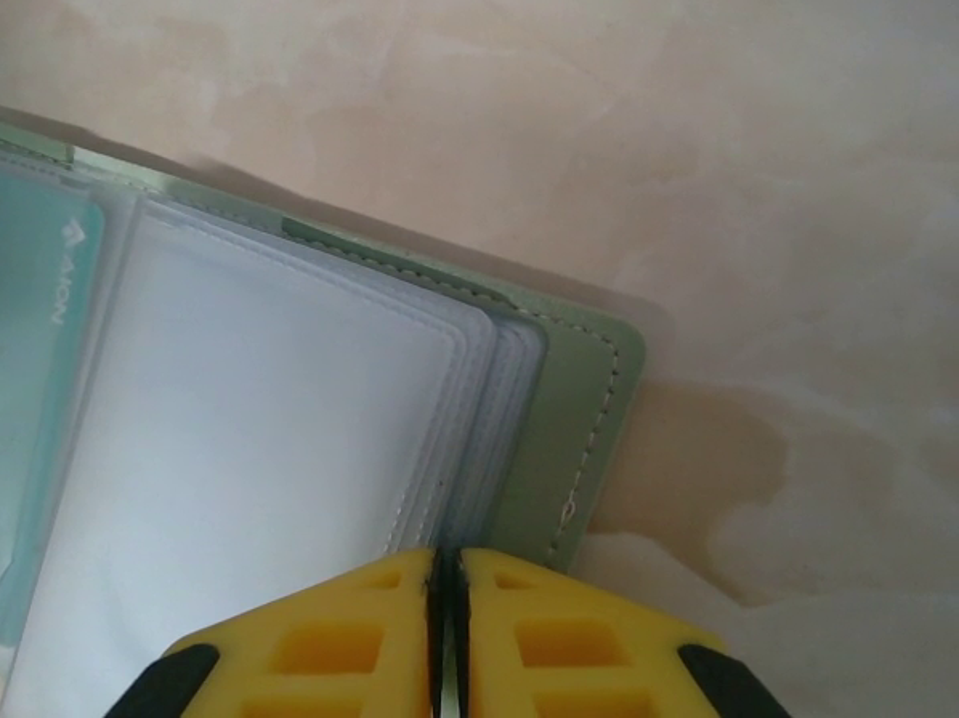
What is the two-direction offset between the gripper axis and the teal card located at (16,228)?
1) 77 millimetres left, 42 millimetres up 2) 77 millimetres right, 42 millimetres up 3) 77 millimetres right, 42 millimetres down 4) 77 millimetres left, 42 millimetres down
1)
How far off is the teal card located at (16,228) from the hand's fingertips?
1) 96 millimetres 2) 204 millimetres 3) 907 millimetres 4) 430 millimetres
1)
